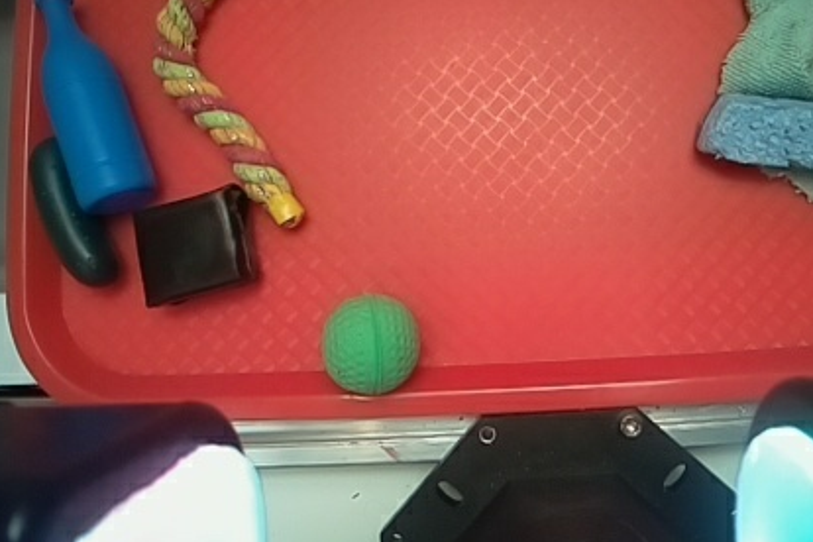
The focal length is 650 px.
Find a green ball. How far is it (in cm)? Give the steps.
Position in the image: (370, 344)
Edges: (371, 295), (371, 395)
Apparent size = 395 - 295 = 100 px
Actual size ~ 4.3 cm
Depth = focal length * actual size / apparent size = 650 * 4.3 / 100 = 27.9 cm
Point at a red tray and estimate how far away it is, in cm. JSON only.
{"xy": [527, 83], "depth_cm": 31.5}
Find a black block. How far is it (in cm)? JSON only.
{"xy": [197, 248], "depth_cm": 29.4}
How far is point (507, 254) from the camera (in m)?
0.307
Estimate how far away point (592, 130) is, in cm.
31.2
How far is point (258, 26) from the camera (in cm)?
32.0
